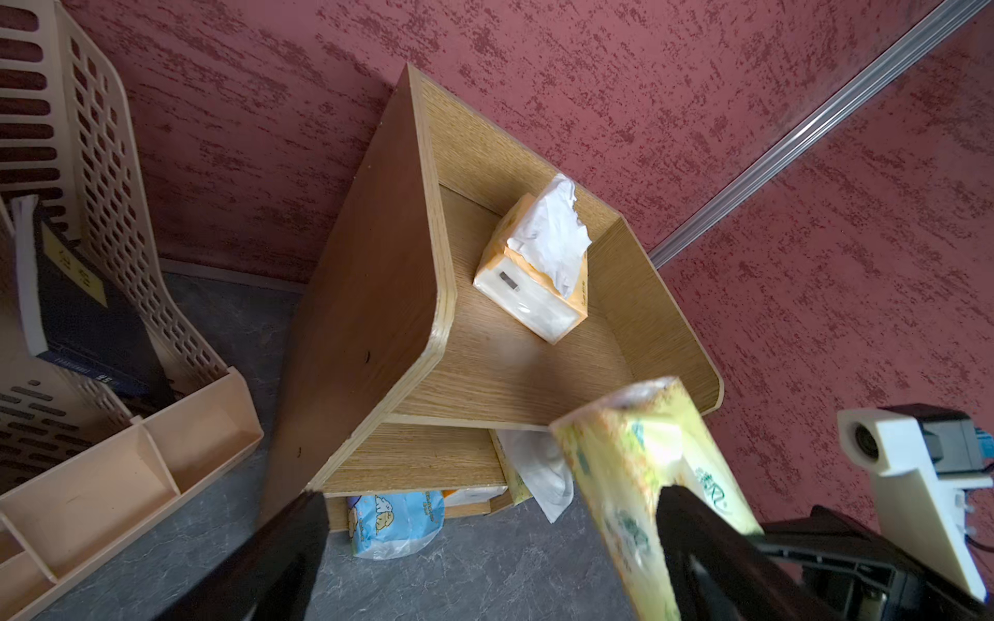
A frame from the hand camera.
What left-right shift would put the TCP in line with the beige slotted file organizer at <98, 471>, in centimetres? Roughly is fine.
35 cm to the left, roughly.
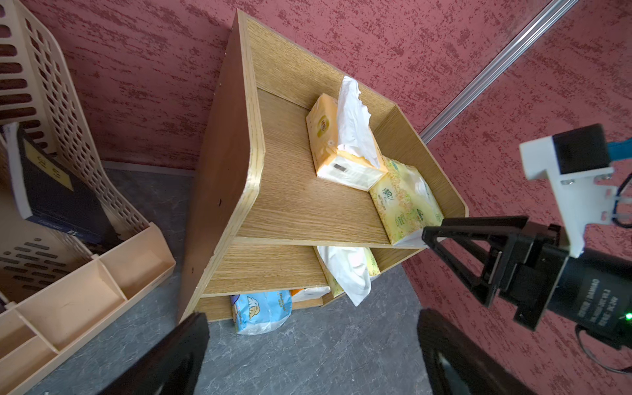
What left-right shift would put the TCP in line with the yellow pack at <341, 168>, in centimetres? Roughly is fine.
4 cm to the right, roughly.
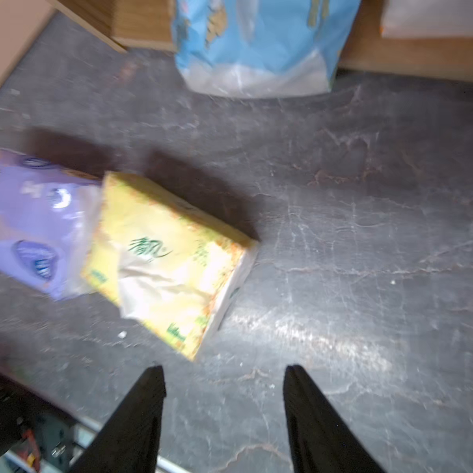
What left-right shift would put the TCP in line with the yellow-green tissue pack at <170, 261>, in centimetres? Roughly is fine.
4 cm to the left, roughly.
